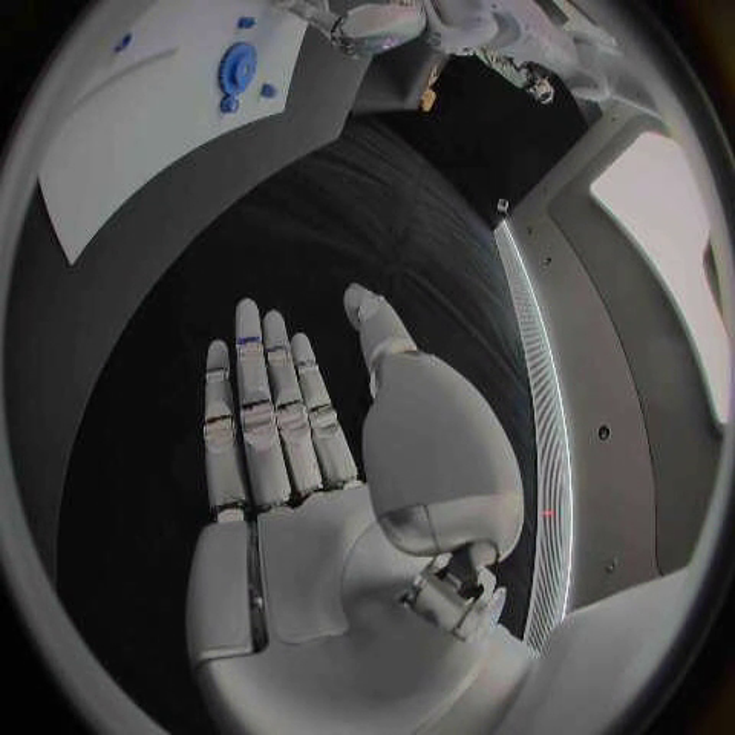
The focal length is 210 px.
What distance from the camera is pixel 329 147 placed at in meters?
1.129

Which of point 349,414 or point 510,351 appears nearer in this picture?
point 349,414

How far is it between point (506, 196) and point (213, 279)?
125.79 inches

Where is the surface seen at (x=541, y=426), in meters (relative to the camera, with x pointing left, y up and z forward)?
(-1.225, -0.333, 1.086)

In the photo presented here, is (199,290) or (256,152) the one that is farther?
(199,290)

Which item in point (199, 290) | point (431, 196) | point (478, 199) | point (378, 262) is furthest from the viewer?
point (478, 199)

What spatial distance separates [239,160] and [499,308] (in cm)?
182.6

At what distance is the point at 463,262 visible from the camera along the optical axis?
1392 millimetres

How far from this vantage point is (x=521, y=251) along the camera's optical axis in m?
1.791

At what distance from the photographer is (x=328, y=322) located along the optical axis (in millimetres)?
695

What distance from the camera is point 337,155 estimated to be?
44.61 inches

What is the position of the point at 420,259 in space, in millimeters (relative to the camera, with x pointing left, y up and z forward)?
(-325, 492, 1099)

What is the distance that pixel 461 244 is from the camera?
1520 mm

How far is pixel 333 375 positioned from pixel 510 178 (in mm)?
2993

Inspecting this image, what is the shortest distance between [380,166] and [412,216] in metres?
0.510

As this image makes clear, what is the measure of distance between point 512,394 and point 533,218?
1.882 meters

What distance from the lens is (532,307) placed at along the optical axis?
4.946 ft

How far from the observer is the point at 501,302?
1.549 meters

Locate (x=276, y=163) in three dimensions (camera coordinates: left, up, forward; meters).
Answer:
(0.197, 0.367, 0.353)

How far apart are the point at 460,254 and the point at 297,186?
3.996ft

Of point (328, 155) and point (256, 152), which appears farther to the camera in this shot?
point (328, 155)

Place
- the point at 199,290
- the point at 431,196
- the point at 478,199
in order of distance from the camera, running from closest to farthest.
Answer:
the point at 199,290 < the point at 431,196 < the point at 478,199

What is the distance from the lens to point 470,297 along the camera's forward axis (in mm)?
1253
